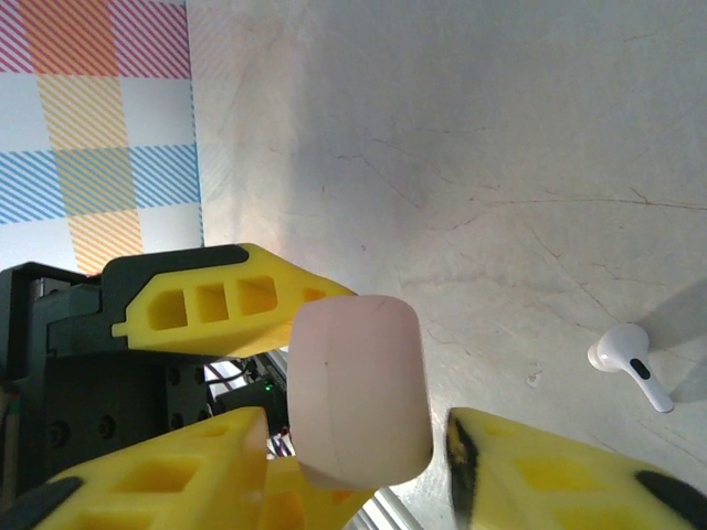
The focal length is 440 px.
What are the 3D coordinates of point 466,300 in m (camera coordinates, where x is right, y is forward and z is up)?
(0.061, 0.225, -0.018)

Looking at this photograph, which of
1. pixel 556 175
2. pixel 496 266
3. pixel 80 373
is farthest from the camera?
pixel 496 266

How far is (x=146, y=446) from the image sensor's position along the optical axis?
0.238 feet

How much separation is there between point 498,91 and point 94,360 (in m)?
0.18

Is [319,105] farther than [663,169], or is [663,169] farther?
[319,105]

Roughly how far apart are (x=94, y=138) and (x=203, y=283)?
54.6cm

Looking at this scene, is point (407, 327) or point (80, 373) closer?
point (407, 327)

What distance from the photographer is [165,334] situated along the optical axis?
0.11m

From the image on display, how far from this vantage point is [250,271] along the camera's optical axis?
118 mm

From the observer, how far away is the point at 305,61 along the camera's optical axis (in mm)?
310

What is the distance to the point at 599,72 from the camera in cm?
15.1

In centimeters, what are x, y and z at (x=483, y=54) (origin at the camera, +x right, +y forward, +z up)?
(5.9, 18.8, 9.3)

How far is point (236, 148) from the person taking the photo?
45.2 centimetres

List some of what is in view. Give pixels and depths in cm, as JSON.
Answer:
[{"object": "white earbud", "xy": [632, 362], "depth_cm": 14.7}]

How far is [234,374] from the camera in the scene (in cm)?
53.2

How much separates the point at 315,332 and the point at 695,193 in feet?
0.43

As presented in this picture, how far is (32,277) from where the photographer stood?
126 millimetres

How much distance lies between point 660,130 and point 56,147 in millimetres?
616
